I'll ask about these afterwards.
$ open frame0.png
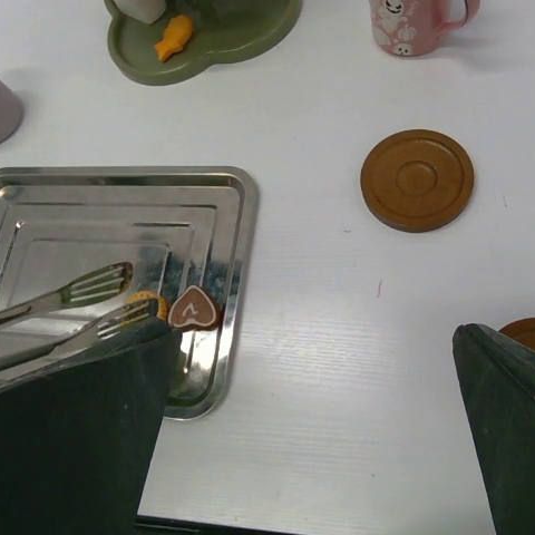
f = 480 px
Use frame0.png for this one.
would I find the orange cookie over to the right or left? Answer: left
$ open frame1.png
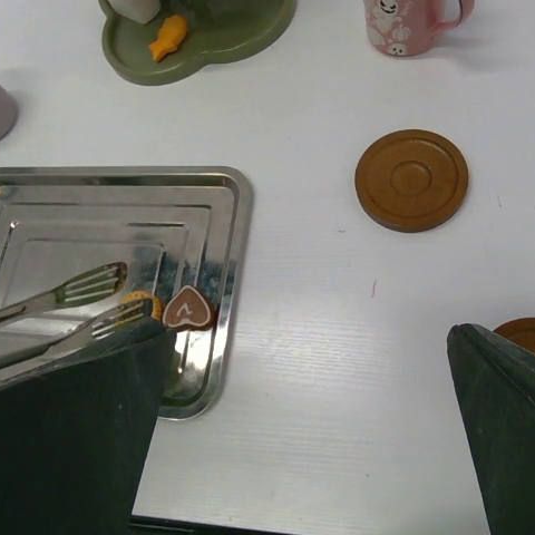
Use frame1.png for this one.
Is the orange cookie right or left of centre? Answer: left
